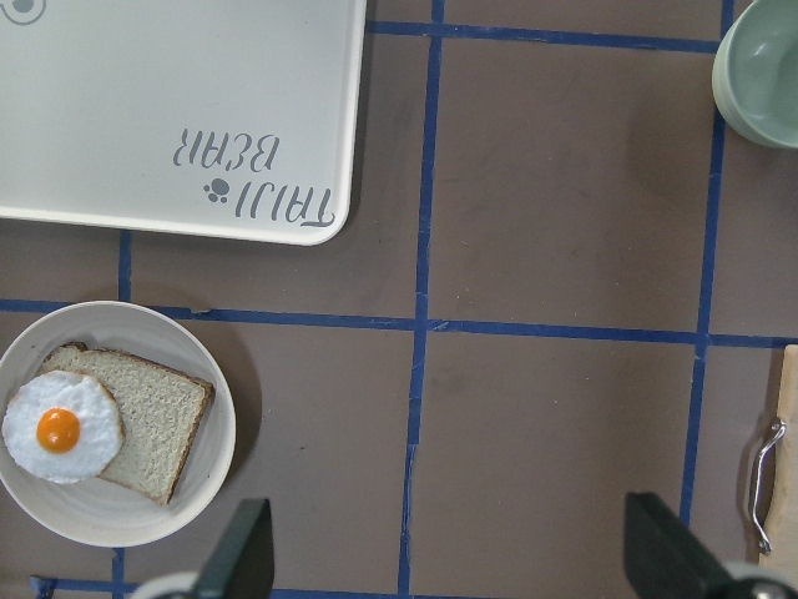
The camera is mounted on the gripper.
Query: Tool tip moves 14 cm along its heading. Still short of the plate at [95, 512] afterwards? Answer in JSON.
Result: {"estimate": true}
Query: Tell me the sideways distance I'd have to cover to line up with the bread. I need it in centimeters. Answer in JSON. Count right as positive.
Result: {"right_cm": -20.4}
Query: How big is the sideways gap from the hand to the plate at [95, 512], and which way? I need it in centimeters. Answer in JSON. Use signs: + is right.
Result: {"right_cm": -26.7}
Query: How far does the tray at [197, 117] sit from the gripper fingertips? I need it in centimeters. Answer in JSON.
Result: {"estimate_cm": 40.9}
